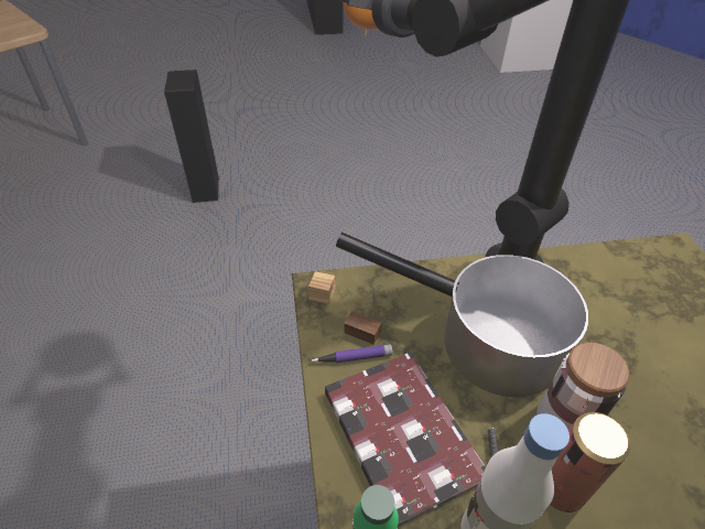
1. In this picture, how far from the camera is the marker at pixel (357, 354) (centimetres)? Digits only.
71.1
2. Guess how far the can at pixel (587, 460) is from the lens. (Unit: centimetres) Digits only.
50.1
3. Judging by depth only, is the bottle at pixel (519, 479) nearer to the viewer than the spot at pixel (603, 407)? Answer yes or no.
Yes
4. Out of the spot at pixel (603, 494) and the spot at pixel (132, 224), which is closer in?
spot at pixel (603, 494)
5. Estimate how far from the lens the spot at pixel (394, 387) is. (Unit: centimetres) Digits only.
67.3
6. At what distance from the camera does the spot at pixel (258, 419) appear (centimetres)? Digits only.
132.9
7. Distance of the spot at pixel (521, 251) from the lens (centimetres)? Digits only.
76.2
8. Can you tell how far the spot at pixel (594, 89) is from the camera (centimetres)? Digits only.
58.7
